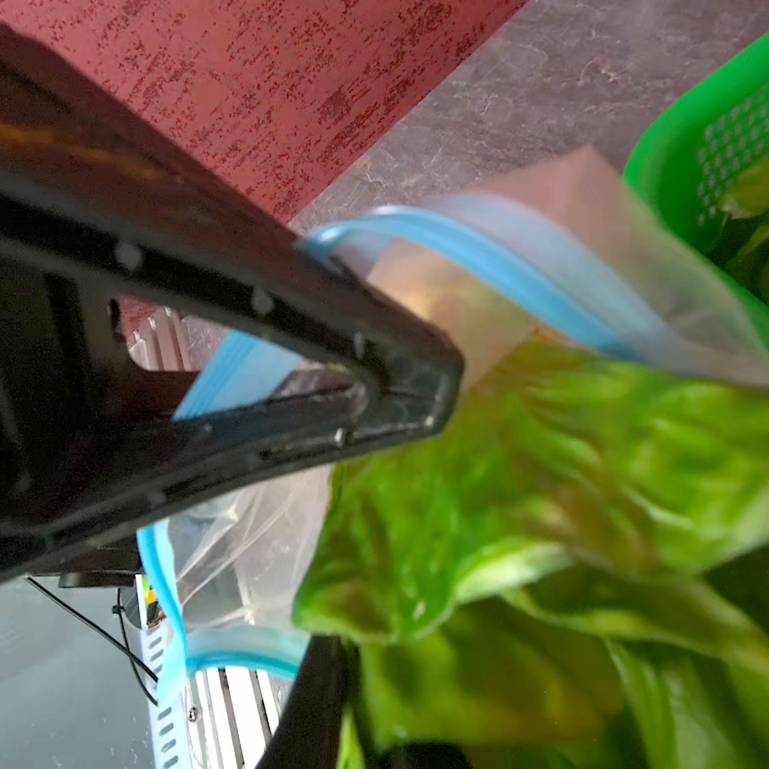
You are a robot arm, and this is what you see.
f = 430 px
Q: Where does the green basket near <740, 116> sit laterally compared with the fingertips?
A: 21.6 centimeters right
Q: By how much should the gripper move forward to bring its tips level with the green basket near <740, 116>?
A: ~21.8 centimeters
